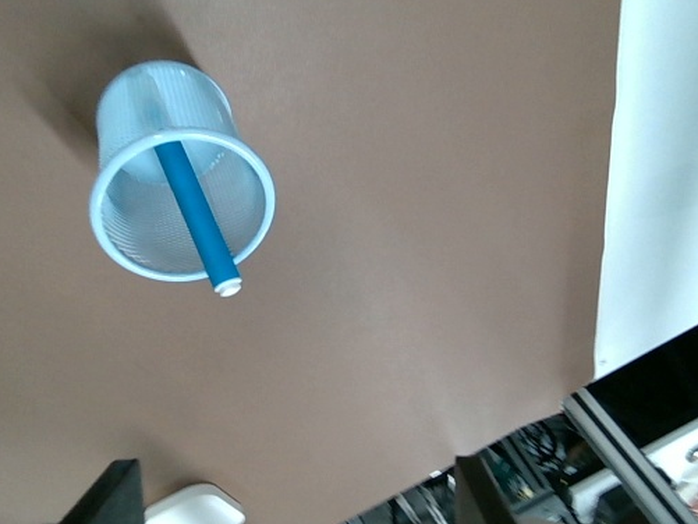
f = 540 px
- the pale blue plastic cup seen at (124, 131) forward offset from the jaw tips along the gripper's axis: 0.106 metres.
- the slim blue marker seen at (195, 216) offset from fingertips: 0.060 metres to the left, 0.075 metres up, 0.127 metres forward.
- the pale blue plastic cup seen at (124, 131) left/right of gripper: Left.
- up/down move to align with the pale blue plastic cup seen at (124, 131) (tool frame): 0.115 metres up.
